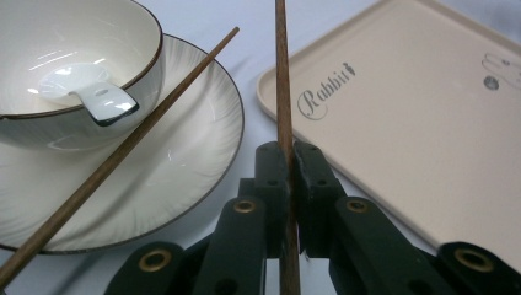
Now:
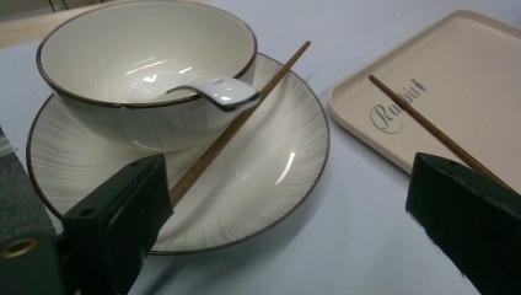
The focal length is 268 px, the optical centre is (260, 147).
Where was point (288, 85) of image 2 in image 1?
[213, 74]
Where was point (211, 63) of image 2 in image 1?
[127, 55]
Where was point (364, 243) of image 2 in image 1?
hidden
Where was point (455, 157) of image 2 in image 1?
[370, 141]
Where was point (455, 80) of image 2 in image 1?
[385, 63]
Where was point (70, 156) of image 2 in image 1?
out of view
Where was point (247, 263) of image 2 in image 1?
hidden
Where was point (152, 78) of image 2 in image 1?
[68, 70]
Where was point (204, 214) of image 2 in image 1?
[121, 208]
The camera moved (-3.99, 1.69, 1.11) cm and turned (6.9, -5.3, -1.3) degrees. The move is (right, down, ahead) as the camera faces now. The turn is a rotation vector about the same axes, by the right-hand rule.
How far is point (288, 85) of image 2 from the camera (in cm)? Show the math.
In image 1: (213, 74)
Lens distortion: small
Without the rotation = (213, 74) rotated by (-6.9, 5.3, 1.3) degrees = (240, 108)
Disparity in x = 240 - 288 = -48 px
Pixels from centre = 240 - 260 = -20 px
Depth = (focal length · move right - pixels from centre · move ahead) / disparity = (268 · (-3.99) - (-20) · 1.11) / (-48) = (-1069.32 - (-22.2)) / (-48) = -1047.12 / (-48) = 21.8 cm
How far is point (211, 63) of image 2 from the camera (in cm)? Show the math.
In image 1: (127, 55)
Lens distortion: small
Without the rotation = (127, 55) rotated by (-6.9, 5.3, 1.3) degrees = (162, 90)
Disparity in x = 162 - 211 = -49 px
Pixels from centre = 162 - 260 = -98 px
Depth = (focal length · move right - pixels from centre · move ahead) / disparity = (268 · (-3.99) - (-98) · 1.11) / (-49) = (-1069.32 - (-108.78)) / (-49) = -960.54 / (-49) = 19.6 cm
